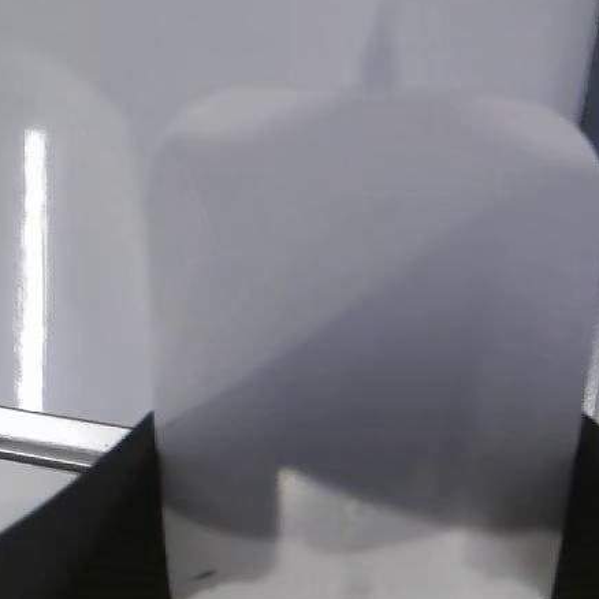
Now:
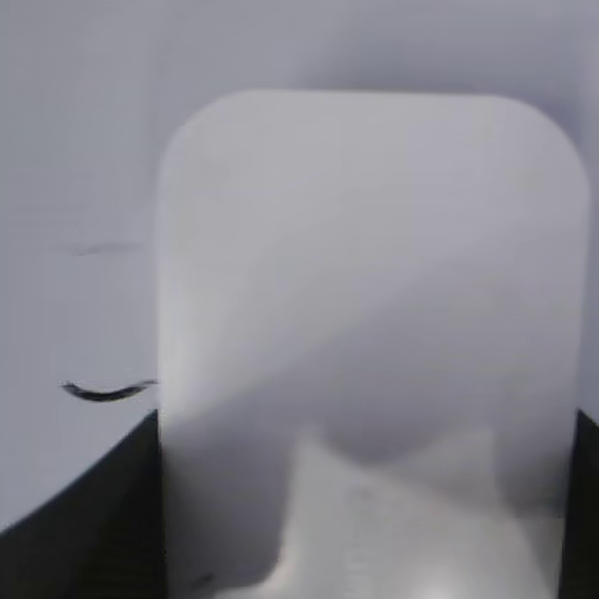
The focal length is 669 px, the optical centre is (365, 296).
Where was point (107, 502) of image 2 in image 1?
on the gripper
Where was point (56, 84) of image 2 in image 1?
out of view
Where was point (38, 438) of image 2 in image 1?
out of view
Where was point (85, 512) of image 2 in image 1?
on the gripper
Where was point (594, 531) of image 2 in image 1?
on the gripper
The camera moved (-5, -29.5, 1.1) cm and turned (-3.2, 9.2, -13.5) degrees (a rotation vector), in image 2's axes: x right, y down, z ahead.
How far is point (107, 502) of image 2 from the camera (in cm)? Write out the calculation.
In image 1: it moves with the camera, so can't triangulate
Estimated depth: about 8.3 cm
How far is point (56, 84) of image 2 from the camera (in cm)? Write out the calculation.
In image 1: out of view, so can't triangulate
Estimated depth: about 12.4 cm
